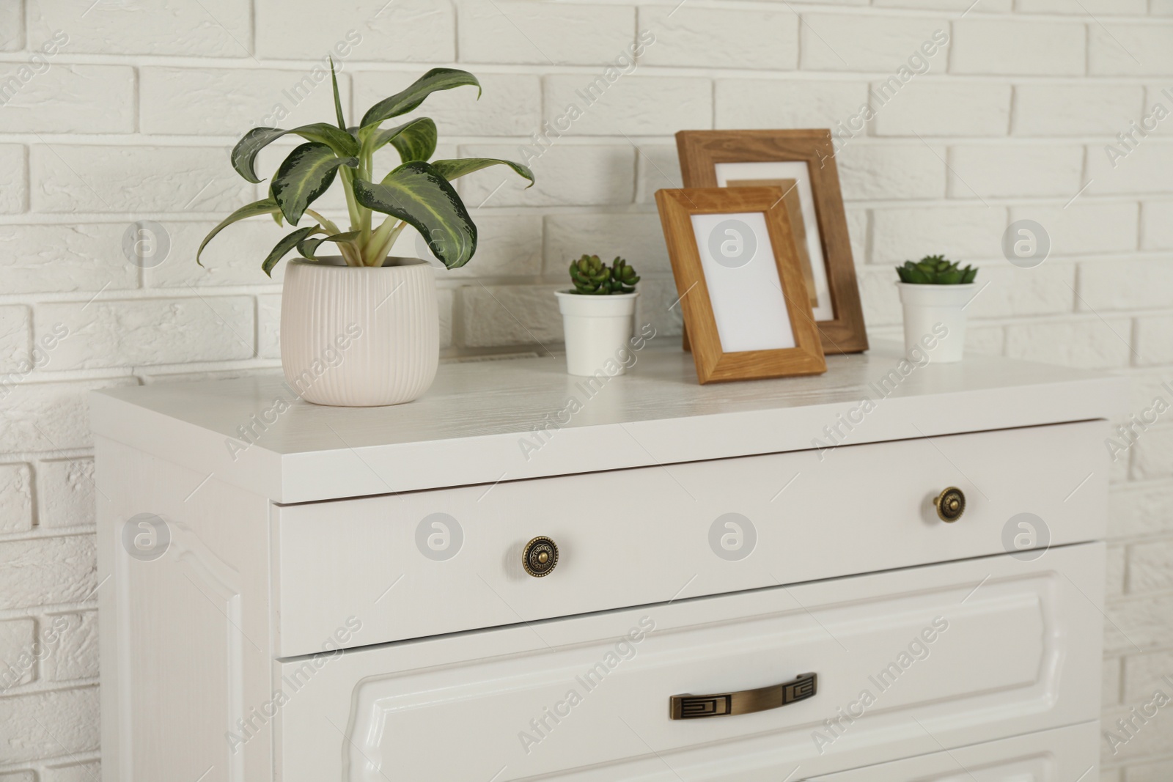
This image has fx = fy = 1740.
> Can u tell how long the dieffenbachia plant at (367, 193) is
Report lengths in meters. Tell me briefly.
0.29 m end to end.
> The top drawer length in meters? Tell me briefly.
I'd say 0.74 m.
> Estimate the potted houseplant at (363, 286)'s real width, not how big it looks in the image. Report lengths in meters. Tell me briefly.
It's about 0.27 m across.
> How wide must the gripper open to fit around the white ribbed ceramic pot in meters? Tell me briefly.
Approximately 0.14 m.
